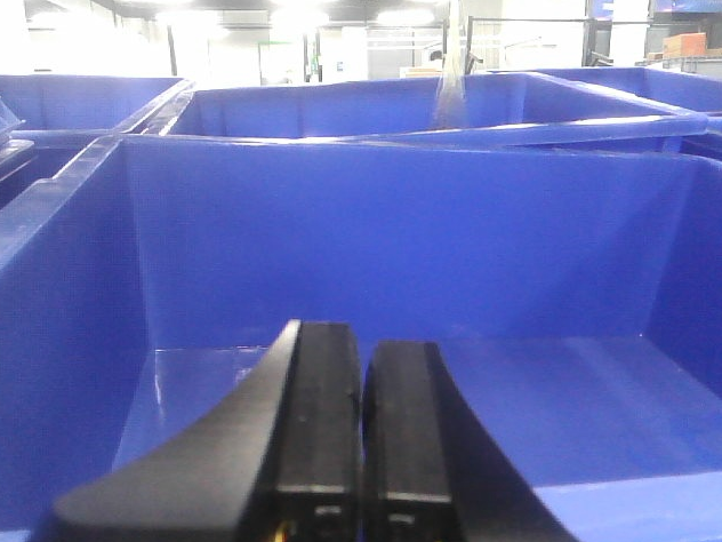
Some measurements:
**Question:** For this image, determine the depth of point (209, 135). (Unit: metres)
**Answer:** About 0.771 m.

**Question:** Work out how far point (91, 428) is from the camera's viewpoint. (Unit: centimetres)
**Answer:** Around 31.8 cm.

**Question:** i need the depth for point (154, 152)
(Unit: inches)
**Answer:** Somewhere near 15.9 in.

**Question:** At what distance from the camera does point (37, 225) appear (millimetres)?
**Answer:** The depth is 250 mm.

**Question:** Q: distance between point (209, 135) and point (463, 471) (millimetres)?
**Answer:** Around 759 mm.

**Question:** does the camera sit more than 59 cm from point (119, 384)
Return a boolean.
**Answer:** false

